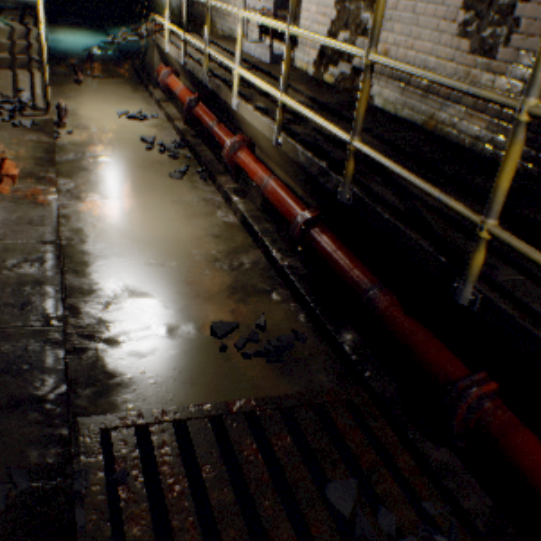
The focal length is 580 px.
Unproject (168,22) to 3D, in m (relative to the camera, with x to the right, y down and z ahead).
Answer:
(-1.54, -3.55, 8.68)

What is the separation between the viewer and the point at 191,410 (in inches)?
118

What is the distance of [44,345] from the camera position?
3.21m

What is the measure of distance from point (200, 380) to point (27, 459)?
1.12m

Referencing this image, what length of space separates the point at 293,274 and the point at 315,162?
85cm

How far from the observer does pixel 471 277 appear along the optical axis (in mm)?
2533

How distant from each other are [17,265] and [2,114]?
14.0ft

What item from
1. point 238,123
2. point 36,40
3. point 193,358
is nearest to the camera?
point 193,358

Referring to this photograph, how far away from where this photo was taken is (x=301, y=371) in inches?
138

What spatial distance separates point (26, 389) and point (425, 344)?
2.06 meters

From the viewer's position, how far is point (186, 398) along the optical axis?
10.3 ft

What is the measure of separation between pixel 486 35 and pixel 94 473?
157 inches

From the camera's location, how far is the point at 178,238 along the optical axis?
5.08 meters

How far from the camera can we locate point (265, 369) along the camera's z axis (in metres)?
3.48

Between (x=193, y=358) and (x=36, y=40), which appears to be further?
(x=36, y=40)

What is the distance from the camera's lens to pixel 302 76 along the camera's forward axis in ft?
23.8

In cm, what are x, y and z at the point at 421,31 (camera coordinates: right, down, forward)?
(126, -200, 527)

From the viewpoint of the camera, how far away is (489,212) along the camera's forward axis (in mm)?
2411

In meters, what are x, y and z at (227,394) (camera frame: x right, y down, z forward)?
(-0.26, 0.72, 3.22)

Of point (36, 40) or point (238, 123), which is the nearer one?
point (238, 123)

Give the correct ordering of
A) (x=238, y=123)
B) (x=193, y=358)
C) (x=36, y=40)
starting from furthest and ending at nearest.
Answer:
(x=36, y=40) > (x=238, y=123) > (x=193, y=358)

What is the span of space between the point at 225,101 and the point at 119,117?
323 centimetres

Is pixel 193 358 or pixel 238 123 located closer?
pixel 193 358
